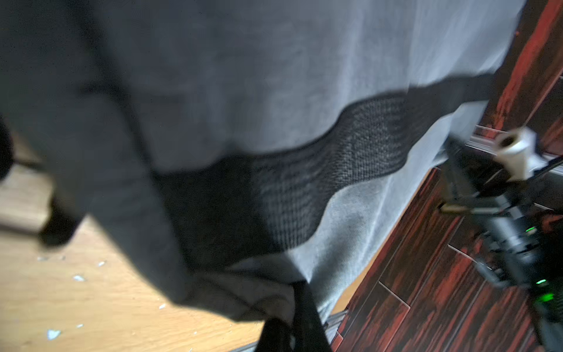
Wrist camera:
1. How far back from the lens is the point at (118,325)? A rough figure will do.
5 inches
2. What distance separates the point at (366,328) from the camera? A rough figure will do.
27 inches
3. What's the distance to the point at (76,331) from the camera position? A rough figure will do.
5 inches
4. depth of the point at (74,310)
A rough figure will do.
5 inches
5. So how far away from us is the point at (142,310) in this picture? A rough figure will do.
6 inches
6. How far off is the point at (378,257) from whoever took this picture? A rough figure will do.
29 inches
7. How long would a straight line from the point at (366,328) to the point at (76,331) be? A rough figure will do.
32 inches
